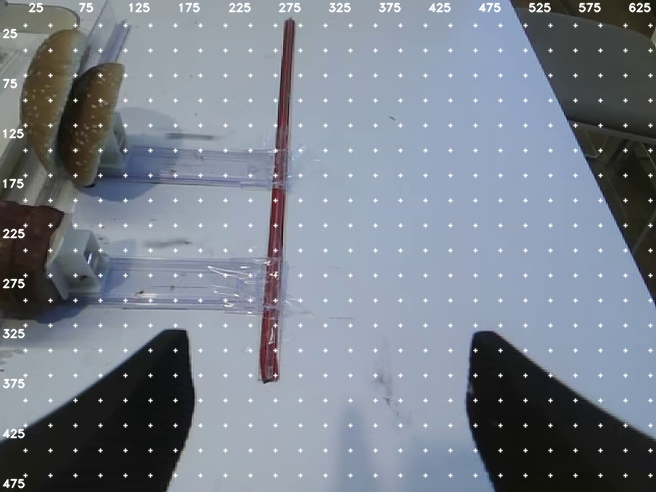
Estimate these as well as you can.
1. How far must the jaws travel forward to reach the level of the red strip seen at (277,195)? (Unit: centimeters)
27.2 centimetres
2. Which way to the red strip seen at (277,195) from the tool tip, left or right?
left
